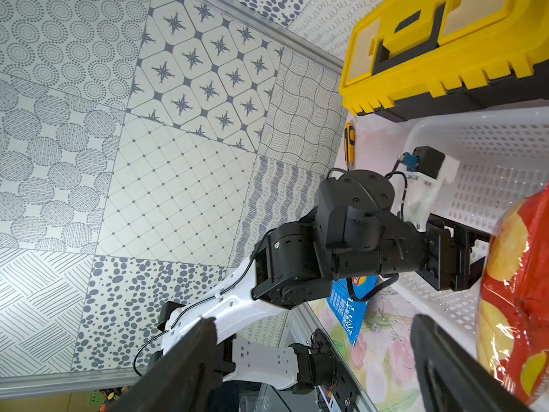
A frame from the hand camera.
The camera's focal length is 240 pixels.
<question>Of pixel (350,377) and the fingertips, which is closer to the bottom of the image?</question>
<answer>Pixel (350,377) is closer to the bottom edge than the fingertips.</answer>
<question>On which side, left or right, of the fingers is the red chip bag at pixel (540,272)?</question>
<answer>My answer: right.</answer>
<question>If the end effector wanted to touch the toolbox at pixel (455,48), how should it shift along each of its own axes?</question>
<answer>Shift 0.170 m right, 0.102 m up and 0.267 m forward.</answer>
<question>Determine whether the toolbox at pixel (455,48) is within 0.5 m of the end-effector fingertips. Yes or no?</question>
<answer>Yes.</answer>
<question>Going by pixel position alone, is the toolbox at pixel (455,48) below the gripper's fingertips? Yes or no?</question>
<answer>No.</answer>
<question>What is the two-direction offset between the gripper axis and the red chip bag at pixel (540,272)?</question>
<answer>You'd move 0.165 m right and 0.039 m down.</answer>
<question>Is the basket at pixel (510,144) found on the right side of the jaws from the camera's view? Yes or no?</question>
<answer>Yes.</answer>
